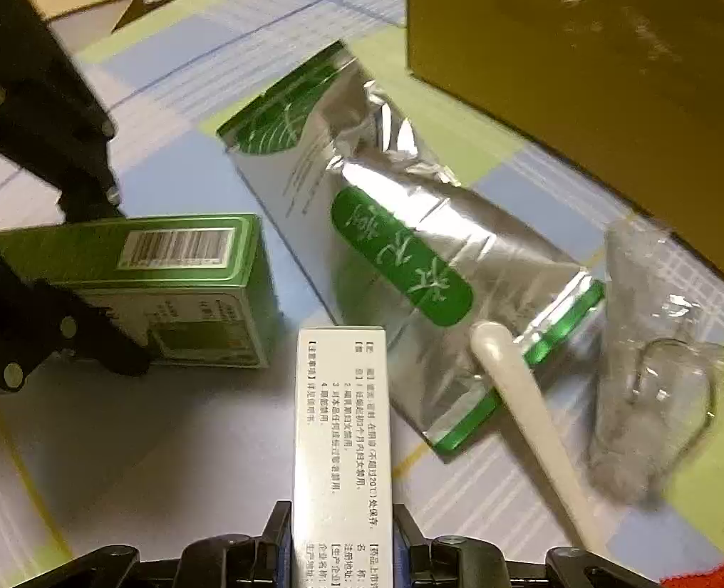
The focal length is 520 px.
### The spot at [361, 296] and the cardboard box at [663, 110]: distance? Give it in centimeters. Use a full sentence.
A straight line from the spot at [361, 296] to the cardboard box at [663, 110] would be 16.0 cm long.

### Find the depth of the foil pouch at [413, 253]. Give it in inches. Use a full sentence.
The estimated depth of the foil pouch at [413, 253] from the camera is 7.1 in.

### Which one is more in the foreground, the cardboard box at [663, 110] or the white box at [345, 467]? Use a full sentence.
In the depth comparison of the cardboard box at [663, 110] and the white box at [345, 467], the closer one is the white box.

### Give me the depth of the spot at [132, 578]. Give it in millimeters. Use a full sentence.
The estimated depth of the spot at [132, 578] from the camera is 72 mm.

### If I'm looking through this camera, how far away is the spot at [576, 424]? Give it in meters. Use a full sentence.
In this image, the depth of the spot at [576, 424] is roughly 0.181 m.

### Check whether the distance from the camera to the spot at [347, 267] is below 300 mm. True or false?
True

